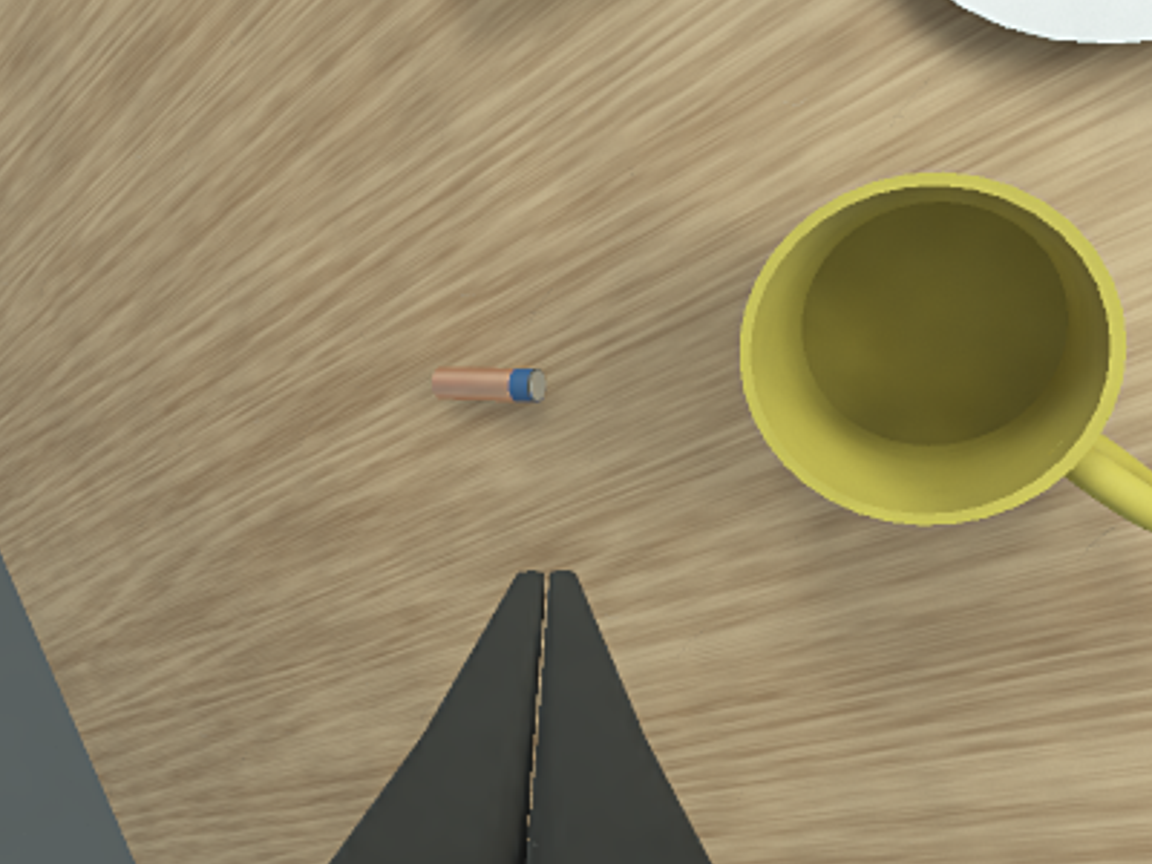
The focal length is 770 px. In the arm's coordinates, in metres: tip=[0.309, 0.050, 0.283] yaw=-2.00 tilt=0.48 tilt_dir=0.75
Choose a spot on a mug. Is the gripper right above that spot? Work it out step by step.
Mug: at (943, 355)
Spot straight below the gripper: (798, 379)
Offset right in the picture ~ 0.047 m
Offset up in the picture ~ 0.012 m
Picture right, in the arm's axes = (cos(yaw), sin(yaw)) = (cos(-2.00), sin(-2.00)) = (-0.416, -0.909)
Picture up, in the arm's axes = (-sin(yaw), cos(yaw)) = (0.909, -0.416)
Move = offset right * picture right + offset up * picture up = 0.047 * (-0.416, -0.909) + 0.012 * (0.909, -0.416) = (-0.009, -0.048) m
New position = tip + move = (0.309, 0.050) + (-0.009, -0.048) = (0.300, 0.002) m
Length of the move = sqrt((-0.009)**2 + (-0.048)**2) = 0.049 m
Lined up (within 0.02 m)? 0.049 >= 0.02, so no
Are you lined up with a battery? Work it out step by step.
Battery: at (488, 384)
Spot straight below the gripper: (798, 379)
Offset right in the picture ~ -0.125 m
Offset up in the picture ~ -0.008 m
Picture right, in the arm's axes = (cos(yaw), sin(yaw)) = (cos(-2.00), sin(-2.00)) = (-0.416, -0.909)
Picture up, in the arm's axes = (-sin(yaw), cos(yaw)) = (0.909, -0.416)
Move = offset right * picture right + offset up * picture up = -0.125 * (-0.416, -0.909) + (-0.008) * (0.909, -0.416) = (0.045, 0.117) m
New position = tip + move = (0.309, 0.050) + (0.045, 0.117) = (0.354, 0.167) m
Length of the move = sqrt(0.045**2 + 0.117**2) = 0.125 m
Lined up (within 0.02 m)? 0.125 >= 0.02, so no
